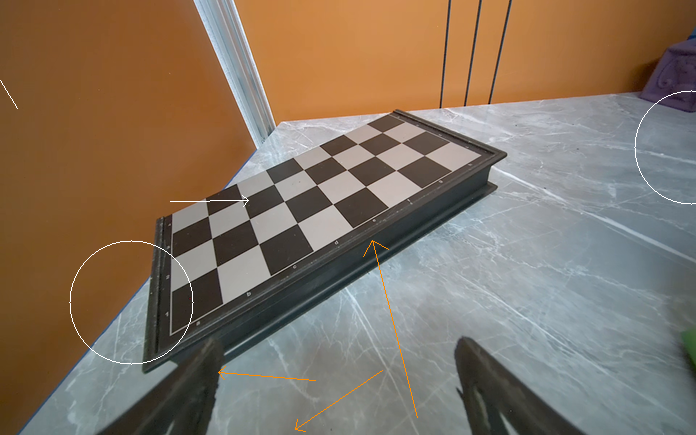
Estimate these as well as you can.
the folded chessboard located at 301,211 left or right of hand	Left.
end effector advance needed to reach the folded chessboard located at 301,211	13.7 cm.
